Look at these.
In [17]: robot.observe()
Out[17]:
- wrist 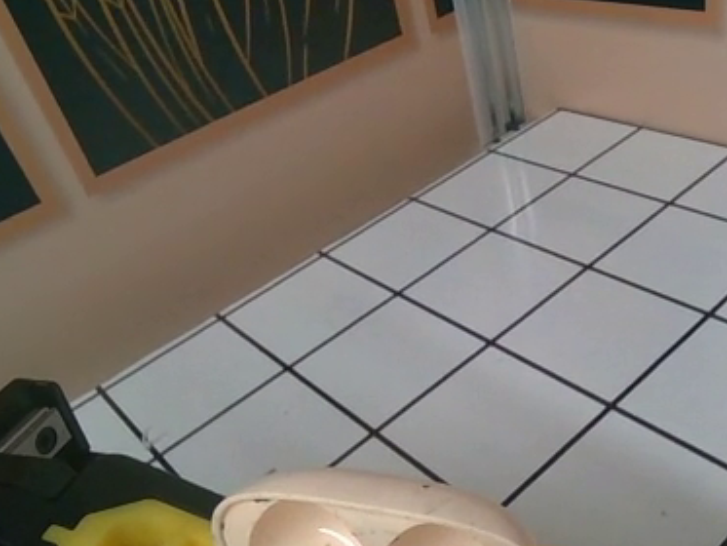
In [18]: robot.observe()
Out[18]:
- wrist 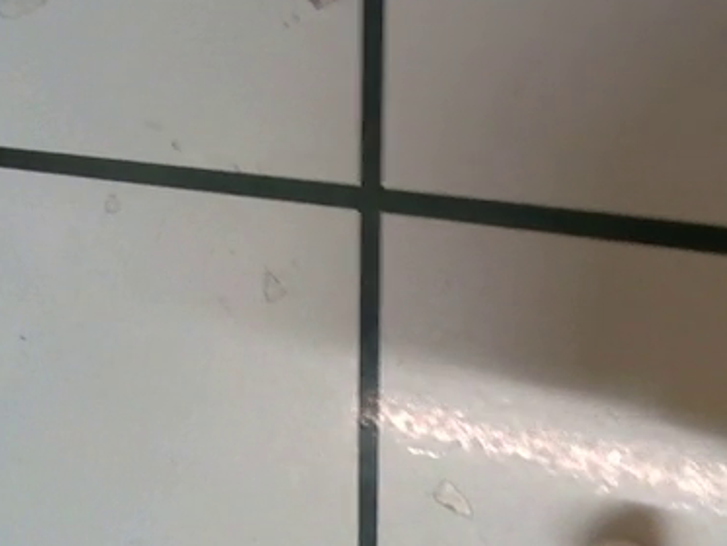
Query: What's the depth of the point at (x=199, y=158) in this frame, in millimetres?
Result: 135 mm
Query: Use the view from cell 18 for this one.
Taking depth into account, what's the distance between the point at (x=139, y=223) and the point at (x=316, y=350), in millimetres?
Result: 40 mm
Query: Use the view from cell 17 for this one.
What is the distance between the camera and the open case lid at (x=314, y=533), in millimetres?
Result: 120 mm
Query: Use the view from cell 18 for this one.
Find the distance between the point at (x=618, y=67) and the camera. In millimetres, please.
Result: 101 mm
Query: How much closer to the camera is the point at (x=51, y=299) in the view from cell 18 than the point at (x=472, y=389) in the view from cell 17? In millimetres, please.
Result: 310 mm
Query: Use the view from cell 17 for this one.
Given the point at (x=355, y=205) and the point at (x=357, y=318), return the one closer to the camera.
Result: the point at (x=357, y=318)
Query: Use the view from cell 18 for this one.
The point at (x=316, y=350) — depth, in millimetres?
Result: 134 mm
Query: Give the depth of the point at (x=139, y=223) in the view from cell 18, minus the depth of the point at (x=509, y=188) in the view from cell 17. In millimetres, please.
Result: -519 mm
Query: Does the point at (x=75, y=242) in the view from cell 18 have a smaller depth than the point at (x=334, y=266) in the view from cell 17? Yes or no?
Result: yes
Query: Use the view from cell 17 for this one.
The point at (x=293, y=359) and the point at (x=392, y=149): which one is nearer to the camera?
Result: the point at (x=293, y=359)
